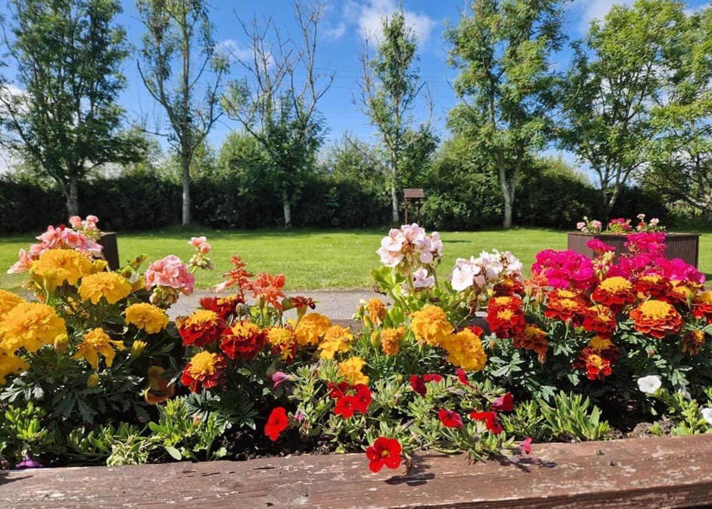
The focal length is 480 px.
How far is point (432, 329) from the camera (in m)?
1.490
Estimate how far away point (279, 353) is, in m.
1.571
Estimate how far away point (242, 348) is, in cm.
146.9
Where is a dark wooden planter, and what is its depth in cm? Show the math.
Location: (619, 242)
Opposite edges: (569, 240), (698, 247)
Span in pixels = √((698 − 569)² + (247 − 240)²) = 129 px
Physical span ≈ 125.5 cm
Depth = focal length × physical span / span in pixels = 480 × 125.5 / 129 = 467.0 cm
